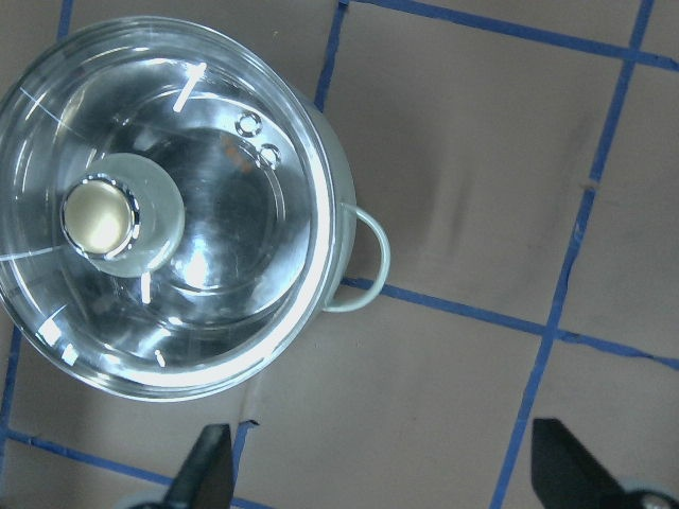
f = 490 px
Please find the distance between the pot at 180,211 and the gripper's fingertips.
7.1 in
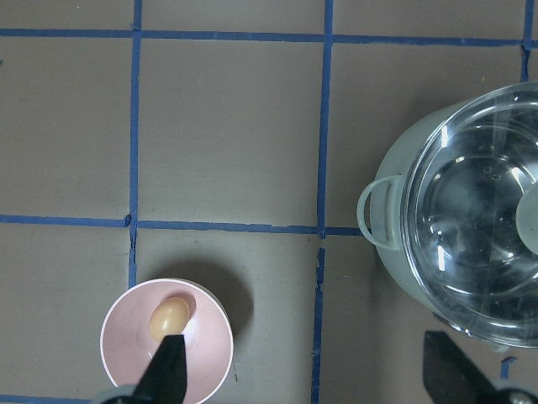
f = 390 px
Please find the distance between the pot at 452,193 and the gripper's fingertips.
14.0 in
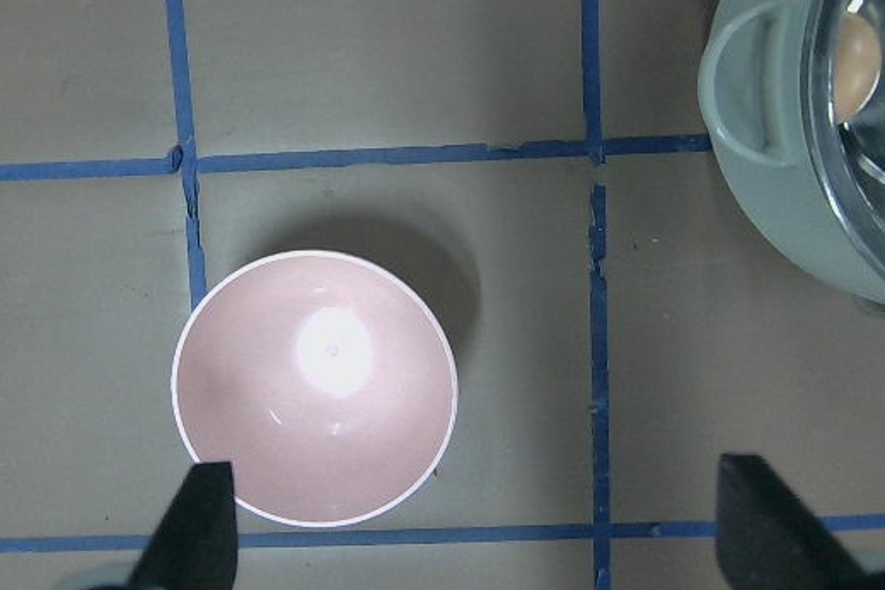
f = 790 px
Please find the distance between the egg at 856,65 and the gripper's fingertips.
12.5 in
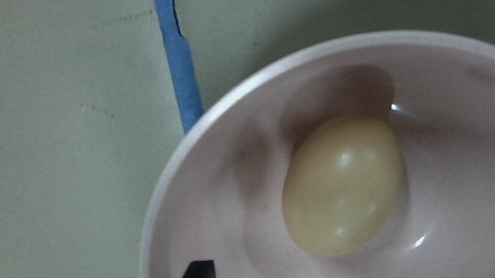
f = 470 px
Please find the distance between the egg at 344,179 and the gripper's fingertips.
1.2 in
